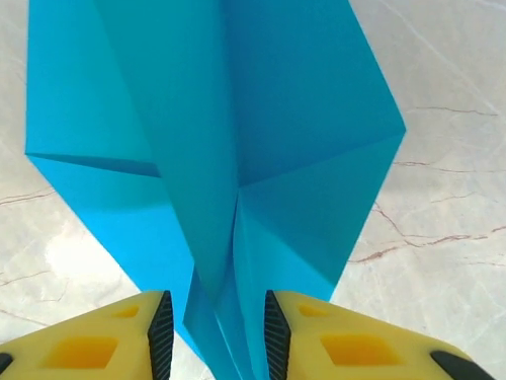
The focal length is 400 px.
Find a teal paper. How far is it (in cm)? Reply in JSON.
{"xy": [227, 34], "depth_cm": 10.7}
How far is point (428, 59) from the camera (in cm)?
11.0
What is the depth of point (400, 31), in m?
0.109
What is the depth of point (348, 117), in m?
0.112
